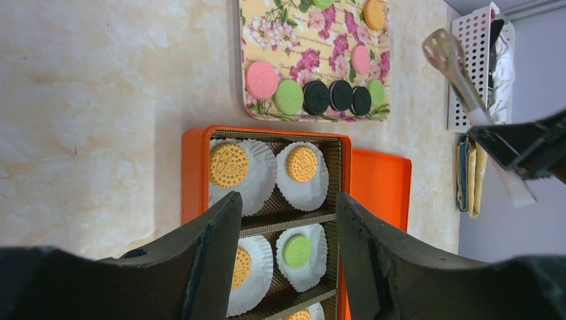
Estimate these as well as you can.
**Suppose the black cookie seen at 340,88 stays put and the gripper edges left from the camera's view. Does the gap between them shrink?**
no

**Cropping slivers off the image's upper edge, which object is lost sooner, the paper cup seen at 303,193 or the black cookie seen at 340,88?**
the black cookie

